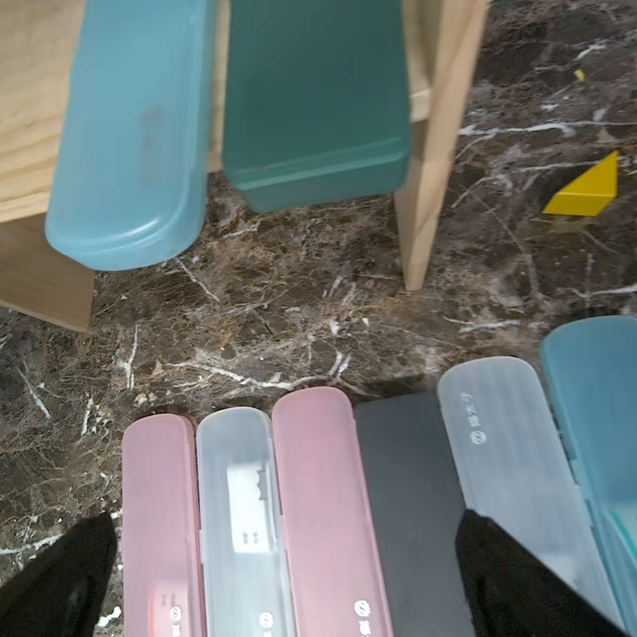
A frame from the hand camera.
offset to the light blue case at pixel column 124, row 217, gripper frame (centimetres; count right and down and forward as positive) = (-6.7, -5.9, 9.0)
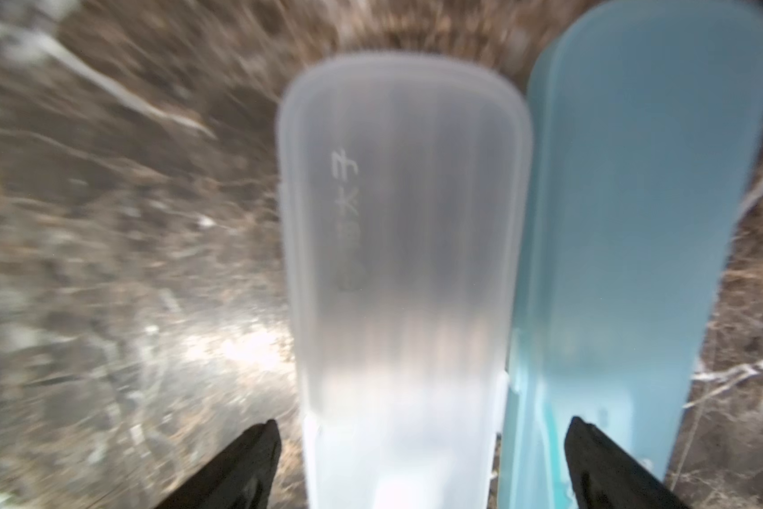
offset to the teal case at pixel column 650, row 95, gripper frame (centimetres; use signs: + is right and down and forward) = (7.8, -9.0, 5.3)
